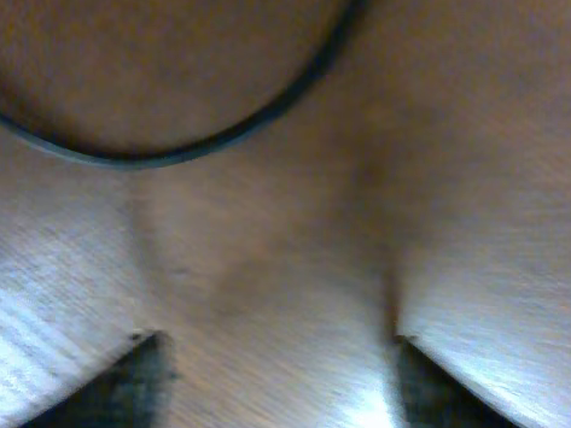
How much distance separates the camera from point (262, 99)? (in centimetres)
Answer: 8.8cm
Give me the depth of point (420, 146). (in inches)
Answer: 3.4in
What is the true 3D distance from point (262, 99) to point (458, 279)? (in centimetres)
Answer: 6.3cm
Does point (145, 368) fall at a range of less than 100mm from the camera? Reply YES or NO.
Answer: YES
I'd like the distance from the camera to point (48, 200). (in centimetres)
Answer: 10.2cm
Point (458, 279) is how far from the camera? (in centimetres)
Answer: 9.5cm
